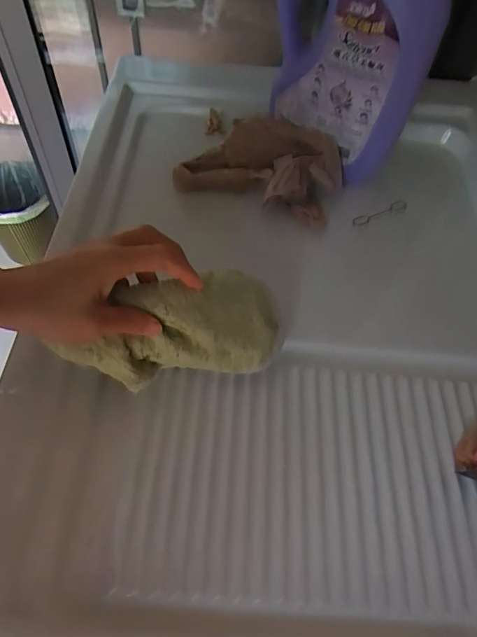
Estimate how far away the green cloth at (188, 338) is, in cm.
38.6
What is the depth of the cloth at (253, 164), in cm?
56.7
